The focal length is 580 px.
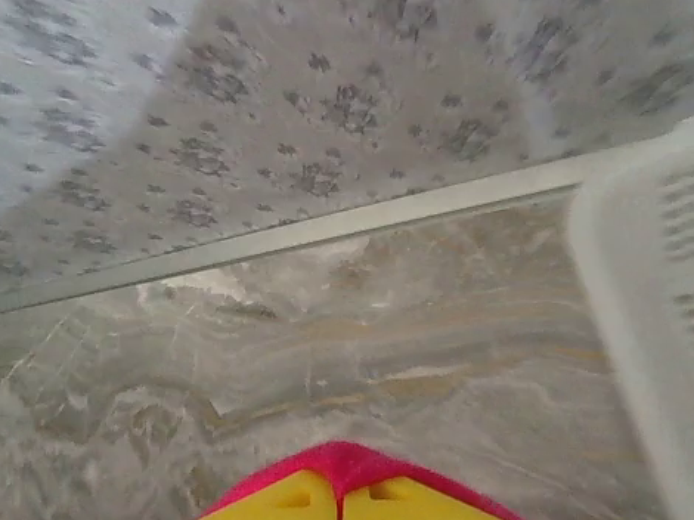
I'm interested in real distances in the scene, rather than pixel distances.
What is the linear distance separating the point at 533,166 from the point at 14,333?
0.519 meters

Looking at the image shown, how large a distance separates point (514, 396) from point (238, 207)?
10.14 inches

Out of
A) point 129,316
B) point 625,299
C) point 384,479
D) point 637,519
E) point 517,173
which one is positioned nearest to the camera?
point 384,479

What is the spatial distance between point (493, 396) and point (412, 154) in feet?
0.569

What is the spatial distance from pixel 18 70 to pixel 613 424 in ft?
1.289

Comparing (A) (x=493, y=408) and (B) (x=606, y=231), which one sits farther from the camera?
(A) (x=493, y=408)

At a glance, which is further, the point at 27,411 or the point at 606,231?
the point at 27,411

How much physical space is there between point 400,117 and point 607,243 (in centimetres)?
15.6

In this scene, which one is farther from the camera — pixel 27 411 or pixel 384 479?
pixel 27 411

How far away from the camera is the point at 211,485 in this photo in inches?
16.60

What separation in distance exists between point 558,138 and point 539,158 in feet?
0.063

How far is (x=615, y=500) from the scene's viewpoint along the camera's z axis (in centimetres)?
31.6

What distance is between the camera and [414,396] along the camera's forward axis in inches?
15.10

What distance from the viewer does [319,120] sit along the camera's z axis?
37.1 centimetres

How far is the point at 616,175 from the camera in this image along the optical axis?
27.4cm

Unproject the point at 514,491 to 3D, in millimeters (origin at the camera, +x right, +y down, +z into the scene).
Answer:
(99, 137, 338)

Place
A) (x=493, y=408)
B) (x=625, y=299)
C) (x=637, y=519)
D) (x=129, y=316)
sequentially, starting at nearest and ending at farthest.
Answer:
(x=625, y=299), (x=637, y=519), (x=493, y=408), (x=129, y=316)

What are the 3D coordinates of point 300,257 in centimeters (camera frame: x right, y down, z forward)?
(-3.7, -0.2, 46.2)

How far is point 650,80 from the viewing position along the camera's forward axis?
347 mm

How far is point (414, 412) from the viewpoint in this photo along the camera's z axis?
38.0 centimetres

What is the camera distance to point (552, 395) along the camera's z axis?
0.349m

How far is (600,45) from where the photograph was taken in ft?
1.047

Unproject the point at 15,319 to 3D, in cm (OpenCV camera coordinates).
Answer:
(-34.2, 6.2, 58.1)
